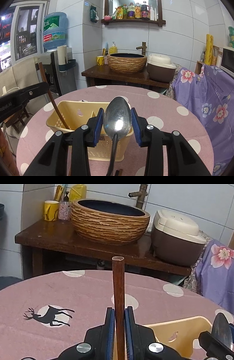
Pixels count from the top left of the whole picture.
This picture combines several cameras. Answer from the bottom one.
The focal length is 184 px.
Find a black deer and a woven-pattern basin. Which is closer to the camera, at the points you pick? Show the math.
Black deer: pixel (49, 314), depth ≈ 36.6 cm
Woven-pattern basin: pixel (110, 223), depth ≈ 71.3 cm
Compare the depths: 36.6 < 71.3
Closer: black deer
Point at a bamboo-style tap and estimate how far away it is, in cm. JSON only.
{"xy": [140, 195], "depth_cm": 97.2}
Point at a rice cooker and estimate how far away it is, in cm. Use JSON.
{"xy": [177, 236], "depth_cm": 67.2}
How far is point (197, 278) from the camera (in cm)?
76.3
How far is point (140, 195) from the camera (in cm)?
97.2
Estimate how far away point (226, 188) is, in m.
1.015
